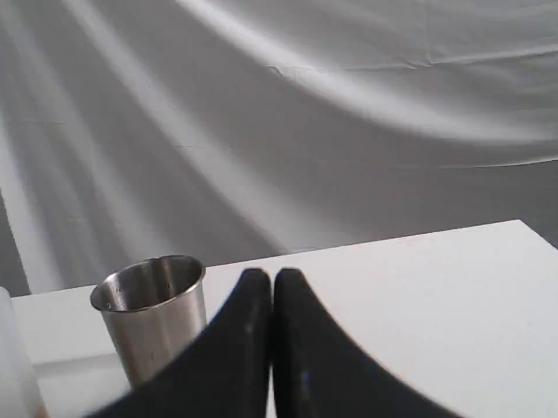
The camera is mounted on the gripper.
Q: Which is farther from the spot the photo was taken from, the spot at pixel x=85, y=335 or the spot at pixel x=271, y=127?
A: the spot at pixel x=271, y=127
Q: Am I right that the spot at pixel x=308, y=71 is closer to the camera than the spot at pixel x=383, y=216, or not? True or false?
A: true
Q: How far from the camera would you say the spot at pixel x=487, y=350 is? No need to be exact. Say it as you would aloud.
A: forty-six centimetres
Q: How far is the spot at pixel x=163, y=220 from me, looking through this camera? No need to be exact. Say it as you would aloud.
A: one hundred seven centimetres
